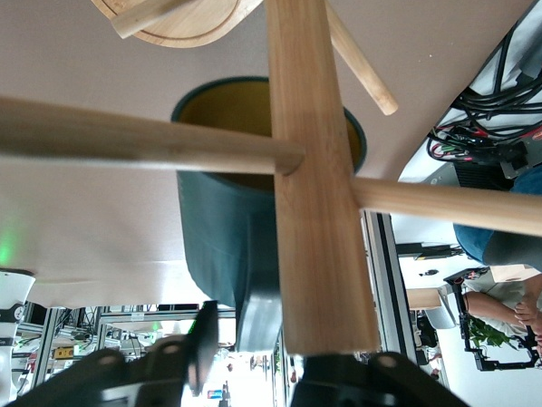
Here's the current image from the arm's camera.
How far do you reckon pixel <428, 278> is from pixel <39, 77>? Use m. Return JSON.
=> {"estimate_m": 1.545}
Of pixel <39, 77> and pixel <428, 278>, which is a longer way from the camera? Return JSON.
=> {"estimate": "pixel <428, 278>"}
Relative to the camera, is pixel <487, 175> farther off than pixel <79, 107>? Return JSON.
=> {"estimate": true}
From where the camera sits, does pixel <538, 101> lie nearer than pixel <356, 320>? Return JSON.
=> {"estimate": false}
I want to know how far pixel <285, 260> is from the camera. Use m. Return JSON.
=> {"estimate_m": 0.094}
